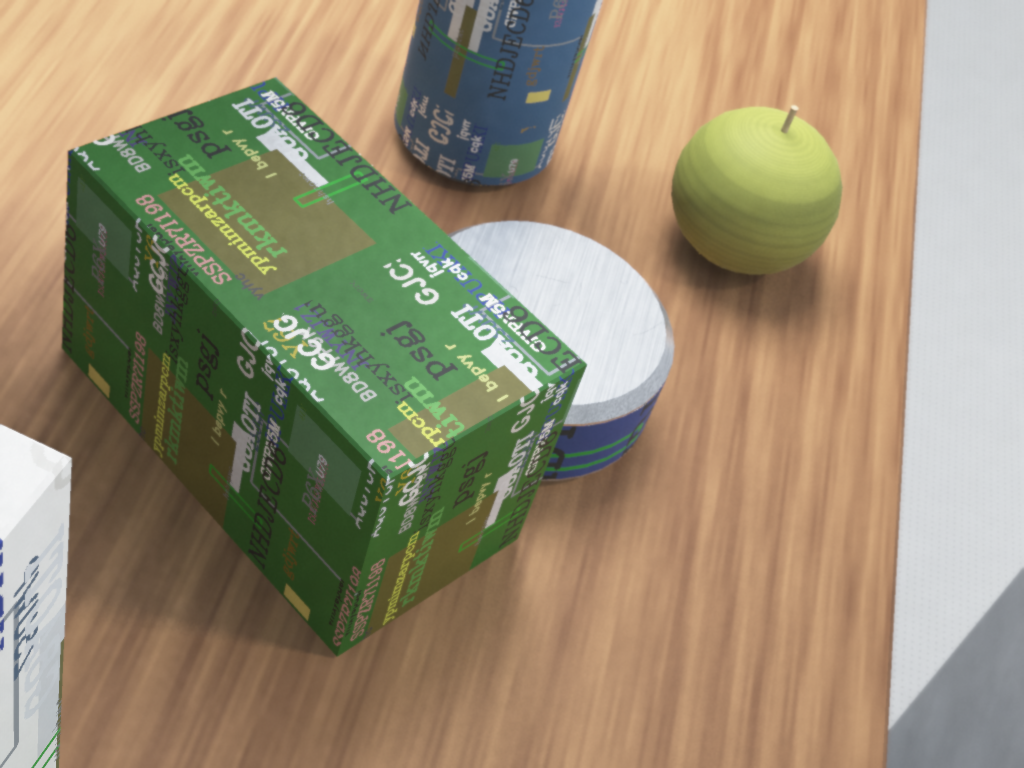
**Question:** What's the depth of pixel (203,438) in this frame?
[a] 0.60 m
[b] 0.29 m
[c] 0.41 m
[d] 0.86 m
**Answer:** c

**Question:** Which is the more faraway one, pixel (588,18) or the box at (308,354)?
[a] pixel (588,18)
[b] the box at (308,354)
**Answer:** a

**Question:** Please determine whether pixel (441,375) is closer to the camera than pixel (633,184).
[a] No
[b] Yes
**Answer:** b

**Question:** Find the depth of pixel (355,216).
[a] 0.41 m
[b] 0.71 m
[c] 0.24 m
**Answer:** a

